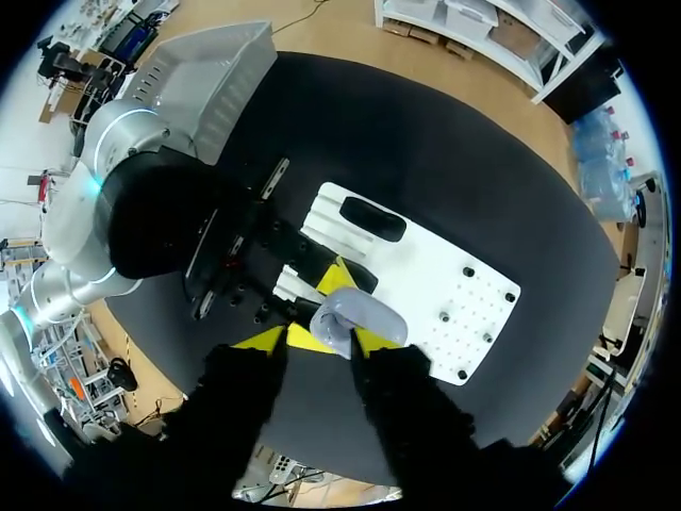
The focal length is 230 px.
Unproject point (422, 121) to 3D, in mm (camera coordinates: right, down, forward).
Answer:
(122, -160, 233)

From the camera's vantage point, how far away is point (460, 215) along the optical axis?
0.233 m

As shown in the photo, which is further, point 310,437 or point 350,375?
point 310,437

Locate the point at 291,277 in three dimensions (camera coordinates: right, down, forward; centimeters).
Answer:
(-4.2, 3.4, 26.4)

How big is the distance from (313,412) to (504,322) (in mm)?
309

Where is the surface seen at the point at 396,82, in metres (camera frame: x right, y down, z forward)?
(0.095, -0.226, 0.234)

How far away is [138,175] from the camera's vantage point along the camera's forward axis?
0.070m

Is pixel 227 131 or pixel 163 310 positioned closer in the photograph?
pixel 227 131

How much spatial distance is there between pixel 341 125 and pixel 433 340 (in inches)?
11.43

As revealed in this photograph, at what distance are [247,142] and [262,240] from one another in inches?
8.33

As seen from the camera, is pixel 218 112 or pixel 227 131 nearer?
pixel 218 112

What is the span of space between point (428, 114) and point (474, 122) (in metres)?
0.068

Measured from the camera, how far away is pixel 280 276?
10.47 inches

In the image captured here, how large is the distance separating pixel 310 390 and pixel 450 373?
19.9 cm

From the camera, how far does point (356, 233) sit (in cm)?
24.8

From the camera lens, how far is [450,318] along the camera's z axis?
233 mm

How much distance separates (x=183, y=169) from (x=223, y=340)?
0.284m

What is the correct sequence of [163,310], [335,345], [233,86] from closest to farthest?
[335,345] < [233,86] < [163,310]

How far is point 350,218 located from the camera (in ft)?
0.736

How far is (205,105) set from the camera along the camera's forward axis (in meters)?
0.199

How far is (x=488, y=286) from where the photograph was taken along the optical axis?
22.1 cm

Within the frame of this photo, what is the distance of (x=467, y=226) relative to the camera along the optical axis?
232 mm

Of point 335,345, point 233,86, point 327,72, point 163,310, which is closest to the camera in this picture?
point 335,345
